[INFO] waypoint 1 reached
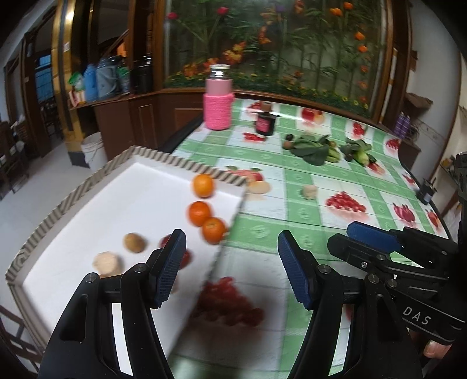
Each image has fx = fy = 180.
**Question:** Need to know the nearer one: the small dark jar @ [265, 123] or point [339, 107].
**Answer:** small dark jar @ [265, 123]

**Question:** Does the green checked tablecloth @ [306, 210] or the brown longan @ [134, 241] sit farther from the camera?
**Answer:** green checked tablecloth

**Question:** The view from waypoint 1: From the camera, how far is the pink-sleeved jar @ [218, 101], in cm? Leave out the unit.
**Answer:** 43.3

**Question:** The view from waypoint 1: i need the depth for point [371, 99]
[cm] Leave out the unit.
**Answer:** 102.5

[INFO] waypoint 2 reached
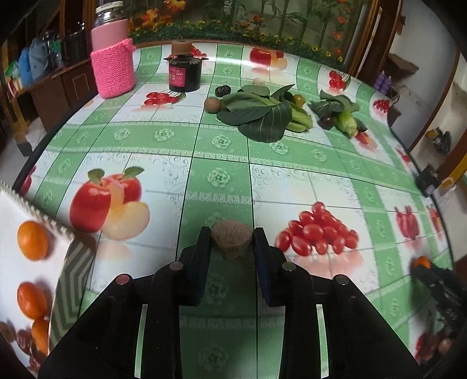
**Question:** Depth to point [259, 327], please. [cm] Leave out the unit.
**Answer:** 9.7

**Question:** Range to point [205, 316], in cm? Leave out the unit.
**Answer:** 9.9

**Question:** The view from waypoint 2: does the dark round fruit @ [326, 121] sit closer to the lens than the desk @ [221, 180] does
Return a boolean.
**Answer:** False

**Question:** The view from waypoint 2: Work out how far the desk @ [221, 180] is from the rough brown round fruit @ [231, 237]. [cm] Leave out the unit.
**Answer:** 6.6

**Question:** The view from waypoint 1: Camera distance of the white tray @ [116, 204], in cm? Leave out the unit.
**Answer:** 23.2

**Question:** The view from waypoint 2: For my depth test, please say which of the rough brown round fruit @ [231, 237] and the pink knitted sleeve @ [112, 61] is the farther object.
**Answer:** pink knitted sleeve

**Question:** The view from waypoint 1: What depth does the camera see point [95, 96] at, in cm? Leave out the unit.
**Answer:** 104.7

